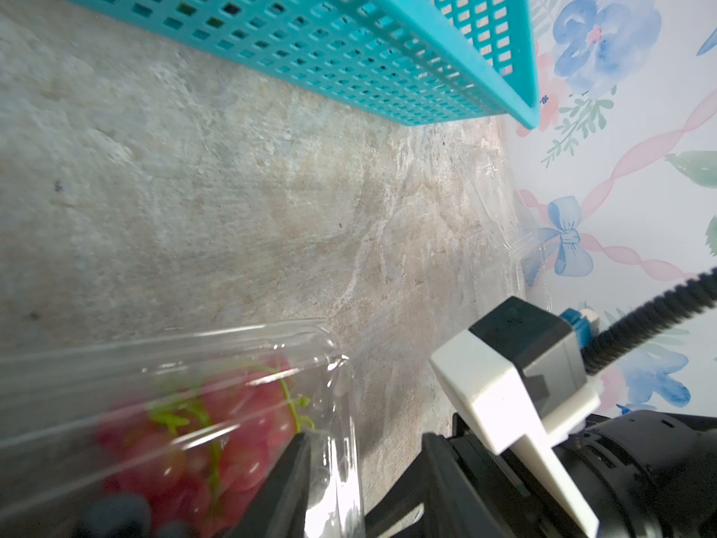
In gripper-forward terms, how far away is the teal basket at (422, 62) from the tips (millimeters)? A rough figure will do.
Answer:
115
Robot, is the container at (34, 434) under 69 mm from your finger tips?
Answer:
No.
Say whether the arm needs to shift left or right to align with the teal basket at (422, 62).
Answer:
right
